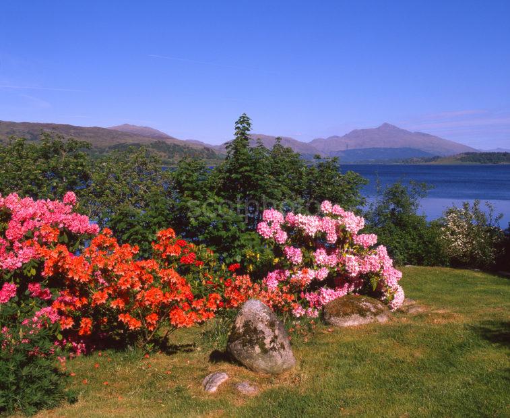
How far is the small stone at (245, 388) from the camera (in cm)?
676.6
